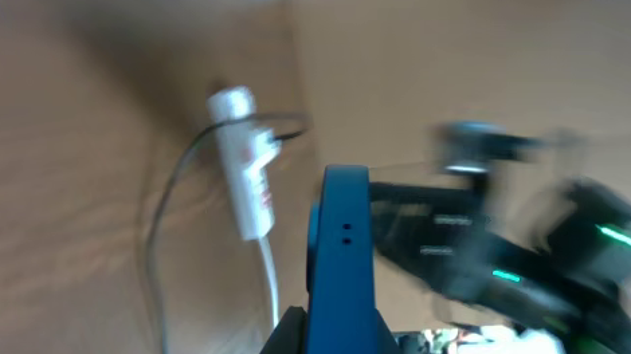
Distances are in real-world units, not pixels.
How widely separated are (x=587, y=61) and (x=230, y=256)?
0.729 m

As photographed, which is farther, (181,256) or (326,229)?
(181,256)

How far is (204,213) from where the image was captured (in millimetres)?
535

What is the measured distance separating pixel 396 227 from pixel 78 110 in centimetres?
28.1

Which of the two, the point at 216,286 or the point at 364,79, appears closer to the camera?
the point at 216,286

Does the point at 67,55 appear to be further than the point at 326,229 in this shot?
Yes

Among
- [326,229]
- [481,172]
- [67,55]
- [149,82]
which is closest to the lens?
[326,229]

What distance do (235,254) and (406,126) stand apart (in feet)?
1.593

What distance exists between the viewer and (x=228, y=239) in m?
0.583

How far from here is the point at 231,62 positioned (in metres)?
0.662

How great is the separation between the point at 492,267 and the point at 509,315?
0.152 ft

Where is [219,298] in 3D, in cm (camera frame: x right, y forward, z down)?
(-11.6, 53.7, 14.8)

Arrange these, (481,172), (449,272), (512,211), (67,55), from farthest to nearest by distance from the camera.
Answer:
(512,211)
(67,55)
(481,172)
(449,272)

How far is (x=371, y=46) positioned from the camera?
0.917m

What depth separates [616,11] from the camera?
0.757 m

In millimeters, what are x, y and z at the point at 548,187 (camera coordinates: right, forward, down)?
(466, 846, 20)

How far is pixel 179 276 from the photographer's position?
0.469 metres

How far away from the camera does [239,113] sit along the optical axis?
23.40 inches

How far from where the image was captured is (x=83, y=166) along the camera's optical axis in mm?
369

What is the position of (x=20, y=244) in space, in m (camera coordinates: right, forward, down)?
(-0.202, 0.308, 0.047)

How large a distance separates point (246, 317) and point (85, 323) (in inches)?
10.76

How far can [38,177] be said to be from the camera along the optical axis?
0.327 metres

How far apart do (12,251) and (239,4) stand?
54.1 centimetres
